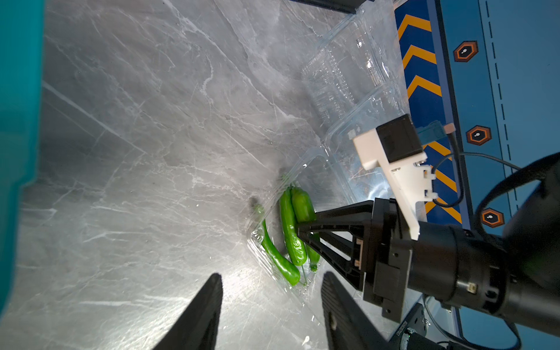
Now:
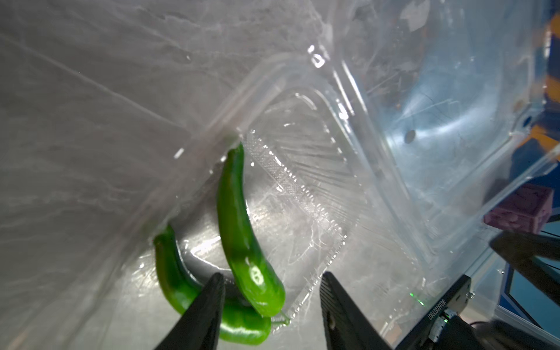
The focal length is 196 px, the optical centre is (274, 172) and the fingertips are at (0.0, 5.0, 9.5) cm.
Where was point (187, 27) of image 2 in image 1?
[272, 133]
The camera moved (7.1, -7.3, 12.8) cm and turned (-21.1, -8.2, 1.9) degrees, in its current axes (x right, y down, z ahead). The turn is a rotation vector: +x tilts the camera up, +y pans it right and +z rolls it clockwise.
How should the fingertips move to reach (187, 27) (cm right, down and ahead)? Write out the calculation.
In image 1: (272, 133)
Lens distortion: small
Corrected for the turn = (272, 133) rotated by (21.1, 8.2, -1.9) degrees = (300, 47)
Shift in x = 300 - 187 = 113 px
Pixels from centre = 300 - 274 = 26 px
Depth = (focal length * move right - pixels from centre * move ahead) / shift = (196 * 7.1 - 26 * 12.8) / 113 = (1391.6 - 332.8) / 113 = 1058.8 / 113 = 9.4 cm
Right of the camera: about -4.2 cm
Down from the camera: about -6.5 cm
Offset = (right, down, depth) - fingertips = (-4.2, -6.5, 9.4) - (0.0, 5.0, 9.5) = (-4.2, -11.5, -0.1) cm
Would closing now pinch that exact spot? no
